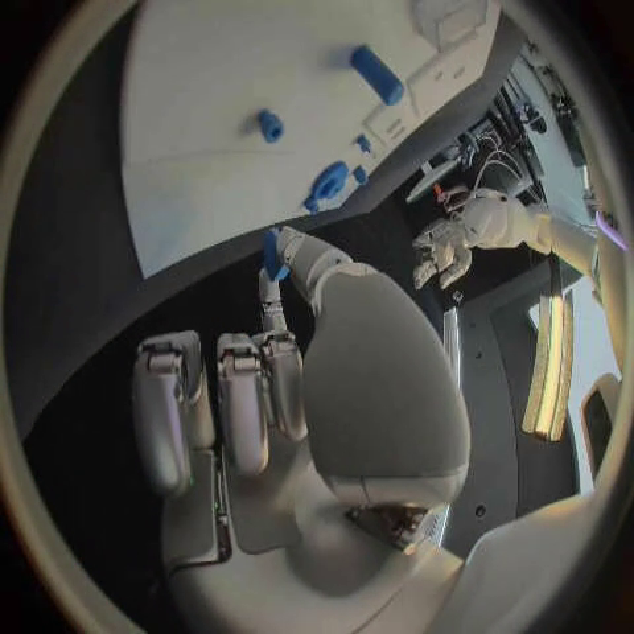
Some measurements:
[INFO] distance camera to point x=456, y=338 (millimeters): 1623
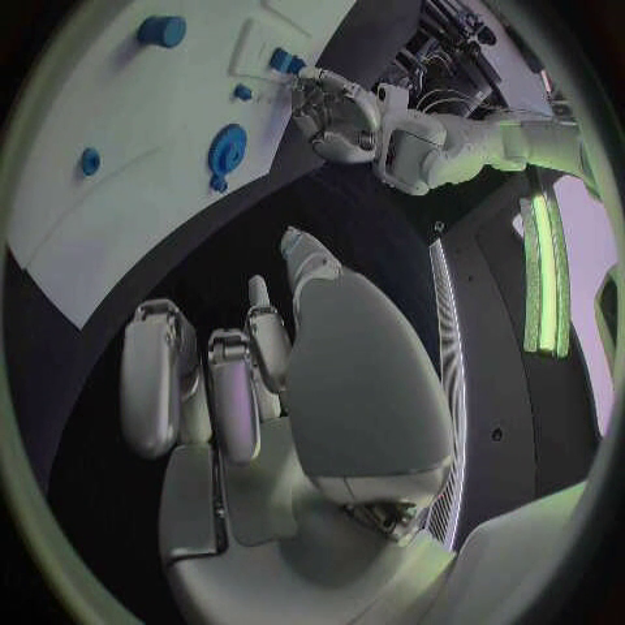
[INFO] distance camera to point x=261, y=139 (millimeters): 231
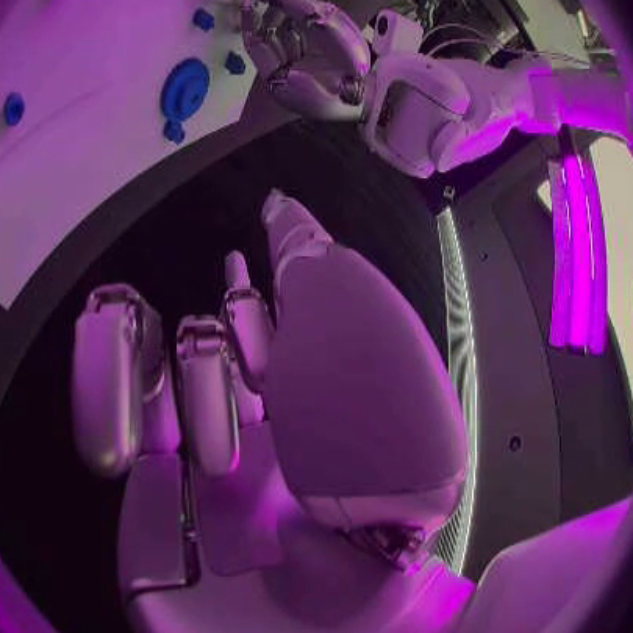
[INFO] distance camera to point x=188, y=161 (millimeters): 258
